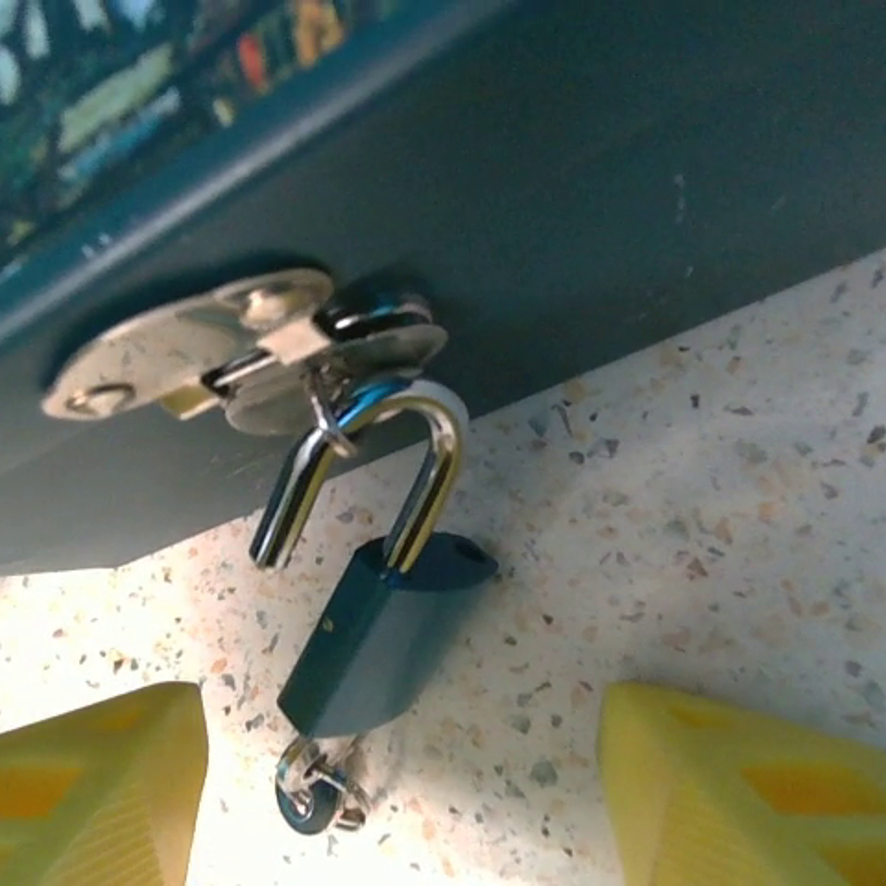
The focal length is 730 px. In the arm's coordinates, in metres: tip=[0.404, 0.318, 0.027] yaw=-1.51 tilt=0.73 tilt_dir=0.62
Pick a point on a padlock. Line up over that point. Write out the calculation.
Padlock: pixel (379, 646)
Spot straight below the gripper: (401, 718)
Gap right in the picture ≈ 0.003 m
Gap up in the picture ≈ 0.010 m
Picture right, in the arm's axes = (cos(yaw), sin(yaw)) = (cos(-1.51), sin(-1.51)) = (0.061, -0.998)
Picture up, in the arm's axes = (-sin(yaw), cos(yaw)) = (0.998, 0.061)
Move = gap right · picture right + gap up · picture up = 0.003 · (0.061, -0.998) + 0.010 · (0.998, 0.061) = (0.010, -0.002) m
Target = tip + move = (0.404, 0.318) + (0.010, -0.002) = (0.414, 0.316) m
Distance to move = √(0.010² + (-0.002)²) = 0.010 m
Lined up to begin with (within 0.02 m)? 0.010 < 0.02, so yes
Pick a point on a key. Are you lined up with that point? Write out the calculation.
Key: pixel (320, 790)
Spot straight below the gripper: (401, 718)
Gap right in the picture ≈ -0.019 m
Gap up in the picture ≈ -0.015 m
Picture right, in the arm's axes = (cos(yaw), sin(yaw)) = (cos(-1.51), sin(-1.51)) = (0.061, -0.998)
Picture up, in the arm's axes = (-sin(yaw), cos(yaw)) = (0.998, 0.061)
Move = gap right · picture right + gap up · picture up = -0.019 · (0.061, -0.998) + (-0.015) · (0.998, 0.061) = (-0.016, 0.018) m
Target = tip + move = (0.404, 0.318) + (-0.016, 0.018) = (0.388, 0.336) m
Distance to move = √((-0.016)² + 0.018²) = 0.024 m
Lined up (within 0.02 m)? 0.024 ≥ 0.02, so no
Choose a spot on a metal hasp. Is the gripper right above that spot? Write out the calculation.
Metal hasp: pixel (231, 351)
Spot straight below the gripper: (401, 718)
Gap right in the picture ≈ 0.010 m (measured in the arm's xy plane; from this camera angle, the point appears left of the landing spot)
Gap up in the picture ≈ 0.035 m
Picture right, in the arm's axes = (cos(yaw), sin(yaw)) = (cos(-1.51), sin(-1.51)) = (0.061, -0.998)
Picture up, in the arm's axes = (-sin(yaw), cos(yaw)) = (0.998, 0.061)
Move = gap right · picture right + gap up · picture up = 0.010 · (0.061, -0.998) + 0.035 · (0.998, 0.061) = (0.036, -0.008) m
Target = tip + move = (0.404, 0.318) + (0.036, -0.008) = (0.440, 0.310) m
Distance to move = √(0.036² + (-0.008)²) = 0.037 m
Lined up (within 0.02 m)? 0.037 ≥ 0.02, so no
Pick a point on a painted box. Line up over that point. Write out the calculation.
Painted box: pixel (683, 203)
Spot straight below the gripper: (401, 718)
Gap right in the picture ≈ 0.039 m
Gap up in the picture ≈ 0.049 m
Picture right, in the arm's axes = (cos(yaw), sin(yaw)) = (cos(-1.51), sin(-1.51)) = (0.061, -0.998)
Picture up, in the arm's axes = (-sin(yaw), cos(yaw)) = (0.998, 0.061)
Move = gap right · picture right + gap up · picture up = 0.039 · (0.061, -0.998) + 0.049 · (0.998, 0.061) = (0.051, -0.036) m
Target = tip + move = (0.404, 0.318) + (0.051, -0.036) = (0.455, 0.282) m
Distance to move = √(0.051² + (-0.036)²) = 0.062 m
Lined up to begin with (within 0.02 m)? 0.062 ≥ 0.02, so no
